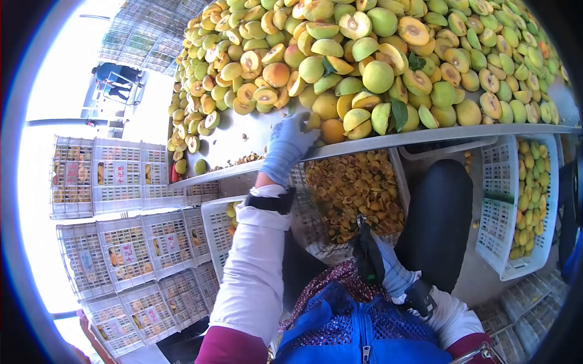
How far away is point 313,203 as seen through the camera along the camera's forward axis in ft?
2.348

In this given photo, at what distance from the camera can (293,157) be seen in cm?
31.7

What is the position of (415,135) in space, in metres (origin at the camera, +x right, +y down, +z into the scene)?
(0.199, -0.090, 0.286)

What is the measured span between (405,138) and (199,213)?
1096 mm

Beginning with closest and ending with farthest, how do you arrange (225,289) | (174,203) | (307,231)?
(225,289), (307,231), (174,203)

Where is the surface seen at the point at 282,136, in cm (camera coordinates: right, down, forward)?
(-3.9, -8.6, 32.0)

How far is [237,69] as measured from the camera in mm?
395

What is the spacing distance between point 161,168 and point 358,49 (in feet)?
3.164

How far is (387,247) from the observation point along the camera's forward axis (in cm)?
31.5

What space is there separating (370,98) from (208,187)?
1.050 m

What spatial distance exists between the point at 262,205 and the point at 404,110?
28.5cm

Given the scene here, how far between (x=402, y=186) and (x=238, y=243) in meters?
0.406

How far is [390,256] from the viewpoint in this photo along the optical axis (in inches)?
11.98

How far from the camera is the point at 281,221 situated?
0.305 meters

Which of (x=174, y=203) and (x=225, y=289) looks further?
(x=174, y=203)

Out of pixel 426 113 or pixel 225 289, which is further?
pixel 426 113

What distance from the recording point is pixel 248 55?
367mm

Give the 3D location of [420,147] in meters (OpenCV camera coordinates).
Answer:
(0.416, -0.135, 0.571)

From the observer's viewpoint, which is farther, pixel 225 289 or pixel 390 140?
pixel 390 140

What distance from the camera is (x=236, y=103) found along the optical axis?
45.1cm

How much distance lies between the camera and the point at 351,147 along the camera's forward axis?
1.093ft

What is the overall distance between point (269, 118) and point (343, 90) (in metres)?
0.224

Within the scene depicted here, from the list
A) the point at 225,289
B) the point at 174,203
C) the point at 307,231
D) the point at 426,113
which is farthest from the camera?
the point at 174,203
